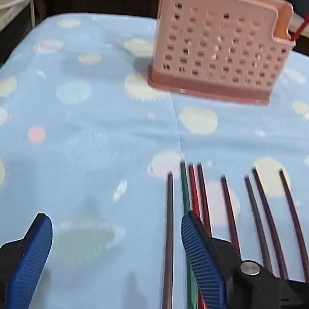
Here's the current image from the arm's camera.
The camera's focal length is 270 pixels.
Depth comparison of point (16, 198) and the pink holder at (220, 50): the farther is the pink holder at (220, 50).
In the depth comparison of point (108, 152) and point (262, 134), the closer one is point (108, 152).
Point (9, 308) lies at roughly 6 centimetres from the camera.
From the camera's viewpoint, the closer of point (71, 5) and point (205, 270) is point (205, 270).
